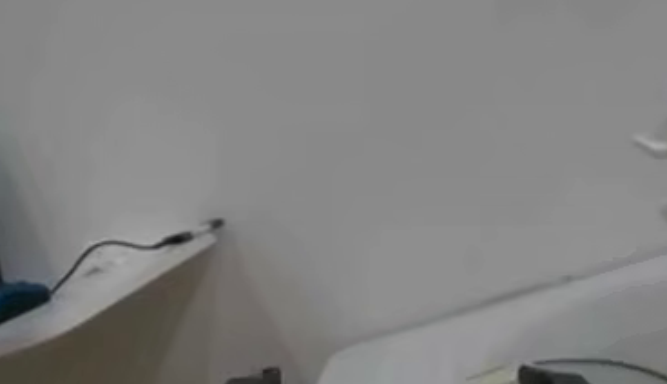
**Question:** How far is point [167, 140] from where the picture was taken? No need to be exact.
**Answer:** 81 centimeters

**Question:** Where along the depth axis is point [116, 281], counting from the camera? No need to be exact.
**Answer:** 63 centimeters

**Question:** Camera distance of point [415, 147]? No need to be exact.
**Answer:** 74 centimeters

